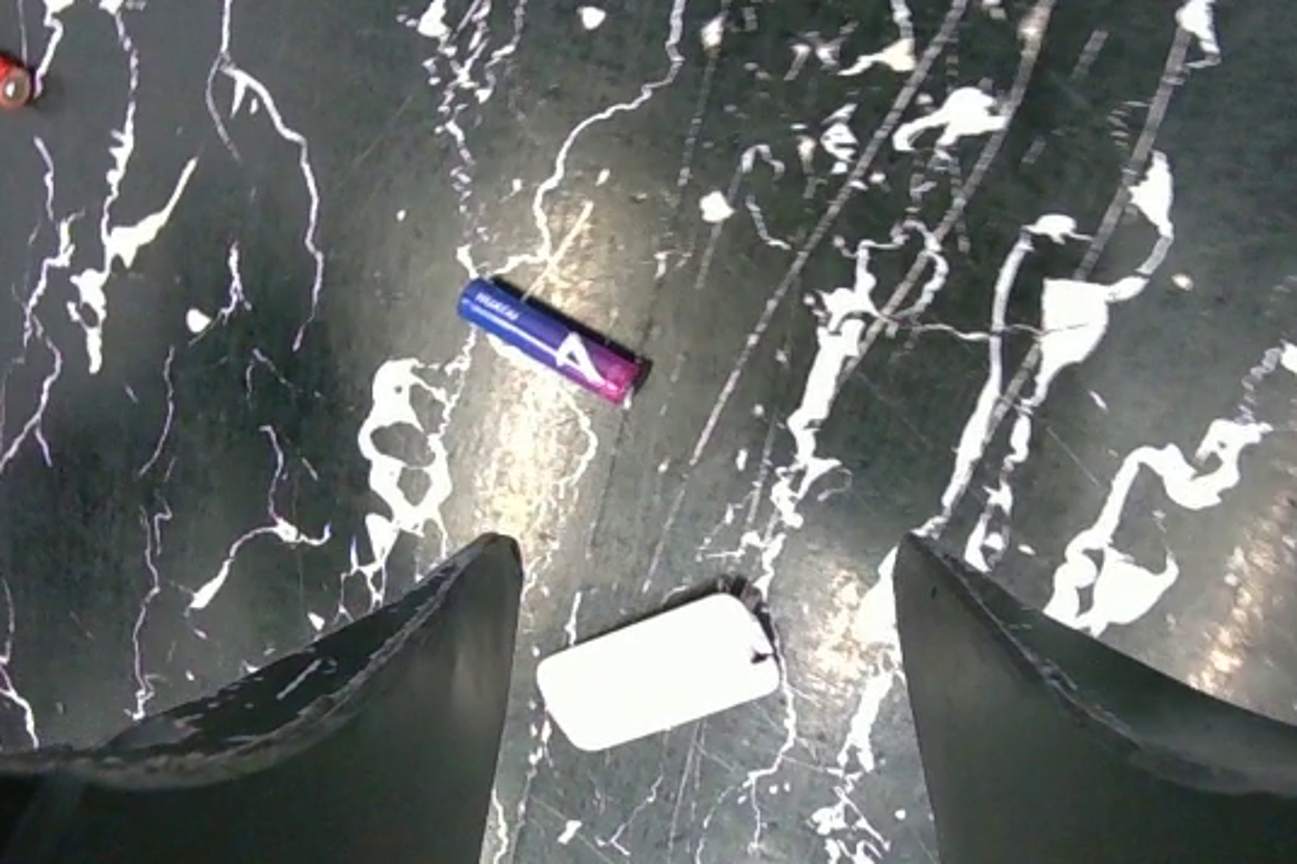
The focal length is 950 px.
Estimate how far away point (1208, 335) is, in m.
0.196
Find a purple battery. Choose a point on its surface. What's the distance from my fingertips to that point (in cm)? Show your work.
Where the fingertips would meet: pixel (709, 562), depth ≈ 14.9 cm
Purple battery: pixel (487, 306), depth ≈ 21.4 cm
Forward = object depth - fingertip depth = 21.4 - 14.9 = 6.5 cm
Right of the fingertips ≈ -5.1 cm
Down from the fingertips ≈ -4.9 cm
Straight-line distance = √(forward² + right² + down²) = √(6.5² + (-5.1)² + (-4.9)²) = 9.6 cm
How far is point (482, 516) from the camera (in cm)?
23.6
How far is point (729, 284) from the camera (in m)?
0.212
